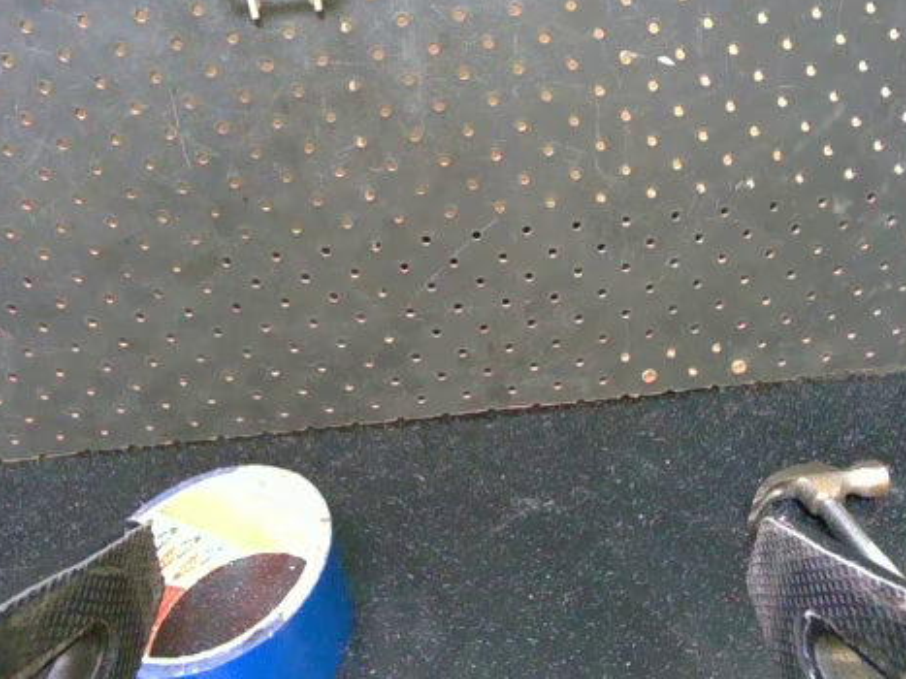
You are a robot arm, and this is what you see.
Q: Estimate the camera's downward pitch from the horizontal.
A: 30 deg.
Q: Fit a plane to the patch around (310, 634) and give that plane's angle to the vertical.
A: 0 deg.
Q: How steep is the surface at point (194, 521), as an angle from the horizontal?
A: 87 deg.
